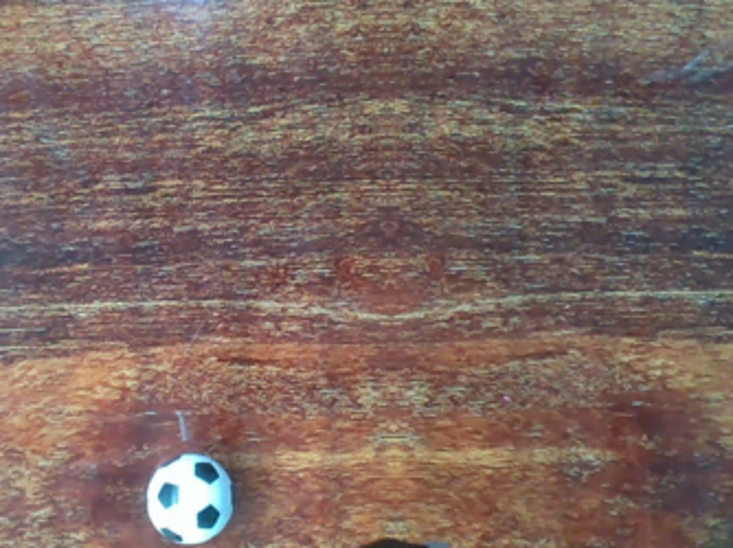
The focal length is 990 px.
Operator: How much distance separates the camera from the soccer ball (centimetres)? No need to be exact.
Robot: It's roughly 39 centimeters from the lens.
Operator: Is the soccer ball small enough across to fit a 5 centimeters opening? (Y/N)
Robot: Y
